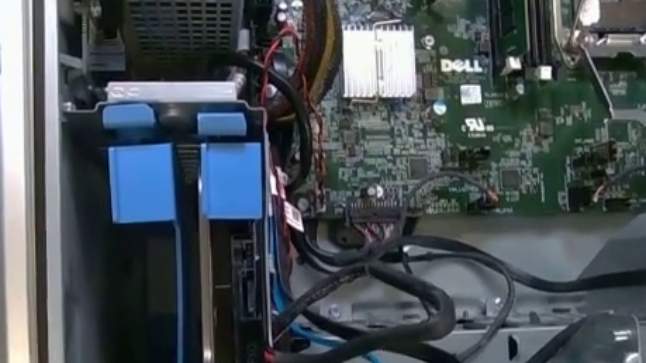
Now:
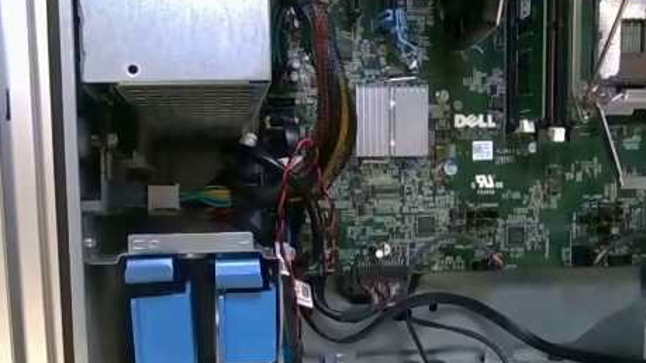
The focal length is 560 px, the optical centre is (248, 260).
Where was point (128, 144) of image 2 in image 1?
[112, 22]
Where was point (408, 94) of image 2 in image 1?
[394, 36]
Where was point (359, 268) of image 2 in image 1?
[351, 209]
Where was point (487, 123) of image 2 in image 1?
[474, 68]
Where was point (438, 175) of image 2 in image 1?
[428, 117]
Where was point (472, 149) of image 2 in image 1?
[460, 93]
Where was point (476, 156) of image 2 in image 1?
[465, 100]
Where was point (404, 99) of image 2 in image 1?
[390, 40]
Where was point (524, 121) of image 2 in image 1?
[510, 59]
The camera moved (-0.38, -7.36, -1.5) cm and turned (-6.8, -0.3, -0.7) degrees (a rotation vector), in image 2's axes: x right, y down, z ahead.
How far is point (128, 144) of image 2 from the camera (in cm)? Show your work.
Match in image 1: (112, 22)
Lens distortion: small
Corrected for the turn = (112, 22) rotated by (6.8, 0.3, 0.7) degrees = (110, -62)
Parallax in y = -62 - 144 = -206 px
Pixels from centre = -62 - 260 = -322 px
Depth = (focal length · move down - pixels from centre · move ahead) / parallax = (560 · (-7.36) - (-322) · (-1.5)) / (-206) = (-4121.6 - 483) / (-206) = -4604.6 / (-206) = 22.4 cm
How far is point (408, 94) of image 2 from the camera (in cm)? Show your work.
Match in image 1: (394, 36)
Lens distortion: small
Corrected for the turn = (394, 36) rotated by (6.8, 0.3, 0.7) degrees = (409, -44)
Parallax in y = -44 - 94 = -138 px
Pixels from centre = -44 - 260 = -304 px
Depth = (focal length · move down - pixels from centre · move ahead) / parallax = (560 · (-7.36) - (-304) · (-1.5)) / (-138) = (-4121.6 - 456) / (-138) = -4577.6 / (-138) = 33.2 cm
